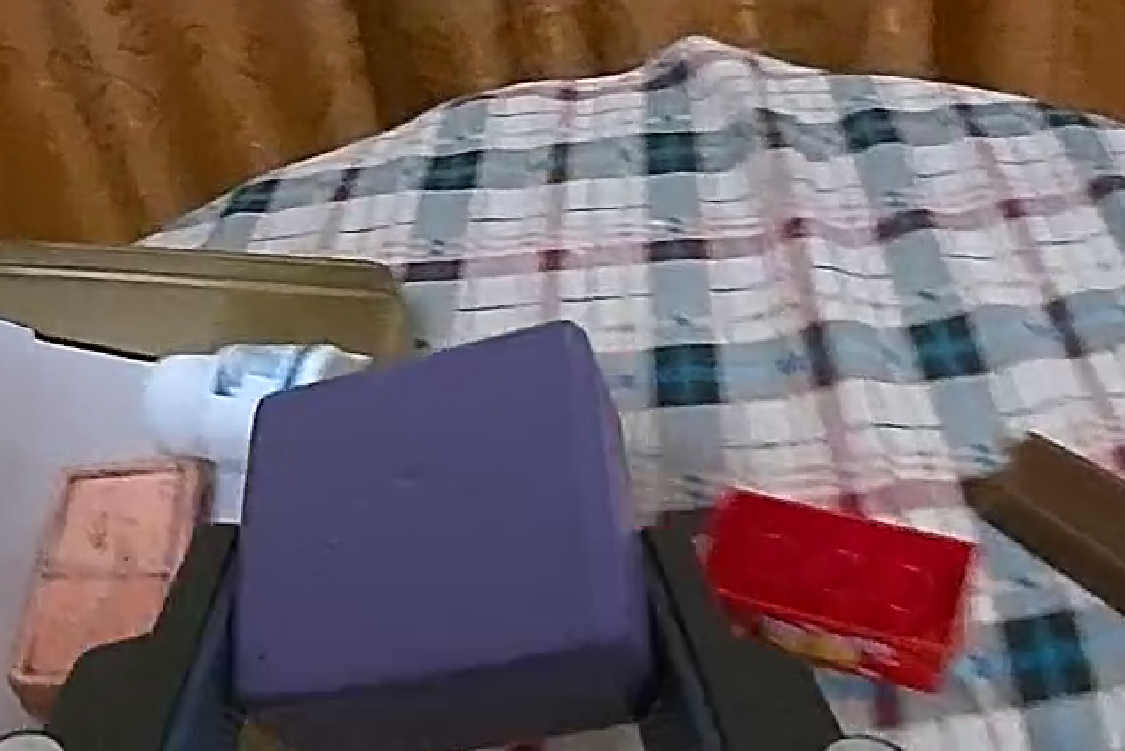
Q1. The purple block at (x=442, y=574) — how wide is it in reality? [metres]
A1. 0.038 m

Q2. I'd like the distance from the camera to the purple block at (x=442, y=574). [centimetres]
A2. 9.7 cm

